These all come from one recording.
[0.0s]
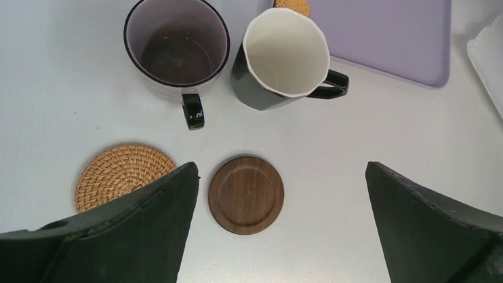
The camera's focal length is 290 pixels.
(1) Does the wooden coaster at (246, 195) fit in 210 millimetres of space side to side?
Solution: Yes.
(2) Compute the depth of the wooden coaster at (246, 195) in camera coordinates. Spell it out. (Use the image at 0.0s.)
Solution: Three hundred thirty-nine millimetres.
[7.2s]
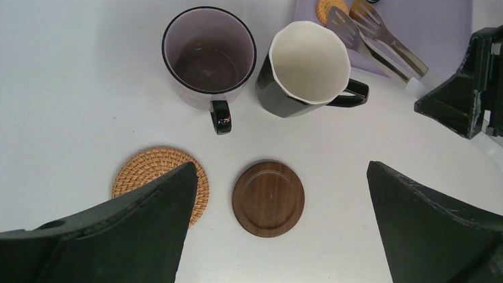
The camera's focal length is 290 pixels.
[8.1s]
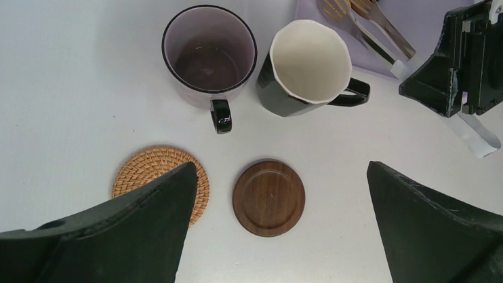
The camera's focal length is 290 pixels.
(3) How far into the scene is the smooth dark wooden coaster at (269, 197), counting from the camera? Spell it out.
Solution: Three hundred fifty-two millimetres.
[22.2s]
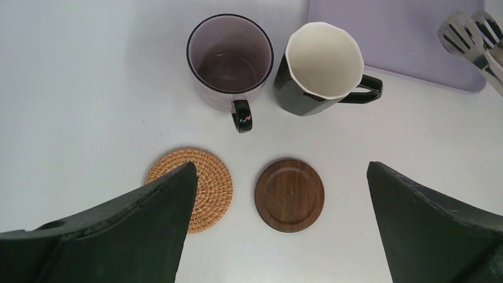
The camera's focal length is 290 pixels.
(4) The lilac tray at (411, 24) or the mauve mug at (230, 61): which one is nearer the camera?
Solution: The mauve mug.
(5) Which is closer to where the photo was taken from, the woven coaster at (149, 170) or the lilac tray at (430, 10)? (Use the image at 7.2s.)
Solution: The woven coaster.
